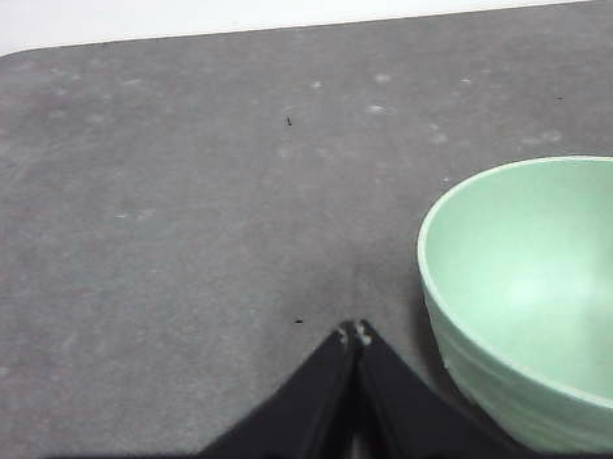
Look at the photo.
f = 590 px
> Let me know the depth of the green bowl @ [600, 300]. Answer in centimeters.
28.2
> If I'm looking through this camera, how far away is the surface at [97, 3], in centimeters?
73.7
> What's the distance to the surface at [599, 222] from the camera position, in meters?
0.278
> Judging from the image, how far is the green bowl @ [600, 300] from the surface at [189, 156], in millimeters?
324
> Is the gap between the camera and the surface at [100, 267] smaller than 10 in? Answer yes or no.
No.
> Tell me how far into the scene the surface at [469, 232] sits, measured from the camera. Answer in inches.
10.5
